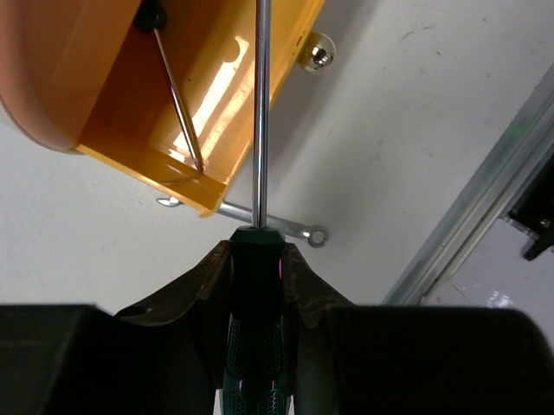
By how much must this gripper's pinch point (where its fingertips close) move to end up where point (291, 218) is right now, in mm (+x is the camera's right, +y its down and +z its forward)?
(28, -9, 216)

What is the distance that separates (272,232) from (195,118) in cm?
14.3

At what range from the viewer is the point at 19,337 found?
0.03 m

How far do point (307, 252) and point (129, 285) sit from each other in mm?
204

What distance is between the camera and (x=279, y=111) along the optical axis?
0.34m

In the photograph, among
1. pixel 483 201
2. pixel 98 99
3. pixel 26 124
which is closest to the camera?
pixel 26 124

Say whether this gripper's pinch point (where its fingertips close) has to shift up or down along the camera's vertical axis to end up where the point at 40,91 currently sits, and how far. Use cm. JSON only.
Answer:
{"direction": "up", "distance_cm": 6.4}

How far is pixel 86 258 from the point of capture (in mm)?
373

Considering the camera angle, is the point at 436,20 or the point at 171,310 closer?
the point at 171,310

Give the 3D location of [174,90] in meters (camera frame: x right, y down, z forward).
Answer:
(-0.067, -0.084, 0.235)

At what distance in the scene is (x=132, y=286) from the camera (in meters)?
0.38

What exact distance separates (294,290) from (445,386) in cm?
6.1

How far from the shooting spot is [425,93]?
1.105ft

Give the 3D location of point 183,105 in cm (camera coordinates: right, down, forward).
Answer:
(-6.2, -7.5, 24.1)

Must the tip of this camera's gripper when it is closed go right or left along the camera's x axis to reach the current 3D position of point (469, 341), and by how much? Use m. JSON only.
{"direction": "right", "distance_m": 0.024}

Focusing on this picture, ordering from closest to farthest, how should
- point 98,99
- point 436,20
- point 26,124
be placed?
point 26,124 < point 98,99 < point 436,20

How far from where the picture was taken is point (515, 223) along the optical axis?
365 millimetres

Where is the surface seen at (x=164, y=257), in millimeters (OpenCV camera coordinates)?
(-116, 51, 374)

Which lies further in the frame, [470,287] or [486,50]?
[470,287]

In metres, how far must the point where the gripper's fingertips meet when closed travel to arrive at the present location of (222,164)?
0.12

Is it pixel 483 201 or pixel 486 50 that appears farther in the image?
pixel 483 201

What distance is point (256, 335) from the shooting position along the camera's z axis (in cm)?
12.4

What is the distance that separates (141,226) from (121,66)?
0.18 m

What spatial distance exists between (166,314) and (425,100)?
347 mm

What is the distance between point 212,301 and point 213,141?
0.17 m

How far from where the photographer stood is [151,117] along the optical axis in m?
0.24

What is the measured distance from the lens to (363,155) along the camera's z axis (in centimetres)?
35.1
